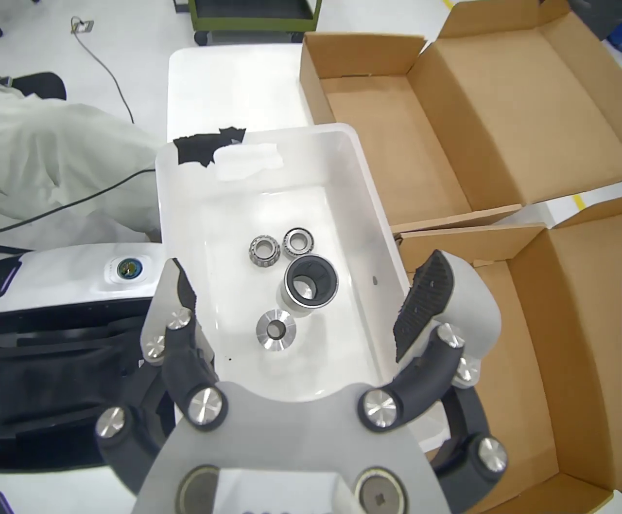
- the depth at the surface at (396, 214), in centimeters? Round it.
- 32 cm
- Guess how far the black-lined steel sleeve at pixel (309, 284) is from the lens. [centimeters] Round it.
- 24 cm
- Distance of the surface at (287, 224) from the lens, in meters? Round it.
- 0.30 m
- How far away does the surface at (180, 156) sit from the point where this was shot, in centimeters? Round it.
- 22 cm
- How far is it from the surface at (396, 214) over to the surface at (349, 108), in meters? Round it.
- 0.19 m
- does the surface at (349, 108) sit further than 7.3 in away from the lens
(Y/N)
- Y
